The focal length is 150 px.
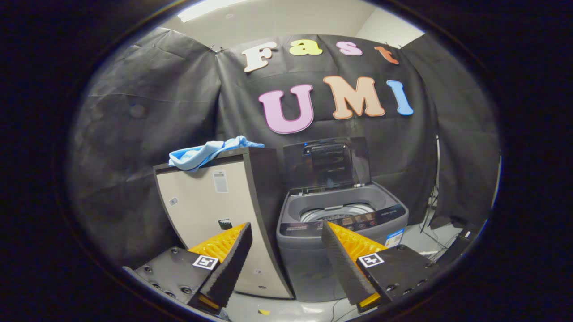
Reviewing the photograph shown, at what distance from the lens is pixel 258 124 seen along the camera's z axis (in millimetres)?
916

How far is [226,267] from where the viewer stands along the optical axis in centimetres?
6.5

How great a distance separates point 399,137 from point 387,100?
12.31 inches

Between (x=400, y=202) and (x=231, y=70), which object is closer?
(x=400, y=202)

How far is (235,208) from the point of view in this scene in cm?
29.9

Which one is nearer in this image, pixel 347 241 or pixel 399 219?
pixel 347 241

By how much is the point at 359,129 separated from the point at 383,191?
559 millimetres

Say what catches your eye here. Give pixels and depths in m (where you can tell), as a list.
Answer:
- tall beige cabinet [210,210]: 0.306 m
- drum [335,212]: 0.529 m
- washing machine [311,257]: 0.305 m
- clothes [210,152]

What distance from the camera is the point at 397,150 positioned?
32.68 inches

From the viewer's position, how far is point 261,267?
1.100 ft

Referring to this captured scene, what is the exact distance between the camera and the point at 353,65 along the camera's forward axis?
2.474 ft

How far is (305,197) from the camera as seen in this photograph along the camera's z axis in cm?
57.4

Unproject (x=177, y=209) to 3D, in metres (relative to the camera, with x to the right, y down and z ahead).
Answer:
(-0.327, 0.140, 0.316)

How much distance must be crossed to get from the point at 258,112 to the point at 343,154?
2.030 ft

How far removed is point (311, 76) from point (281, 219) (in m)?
0.99

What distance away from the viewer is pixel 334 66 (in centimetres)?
77.6

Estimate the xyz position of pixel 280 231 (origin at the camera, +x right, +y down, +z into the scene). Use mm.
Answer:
(-24, 194, 350)

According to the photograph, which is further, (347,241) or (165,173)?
(165,173)
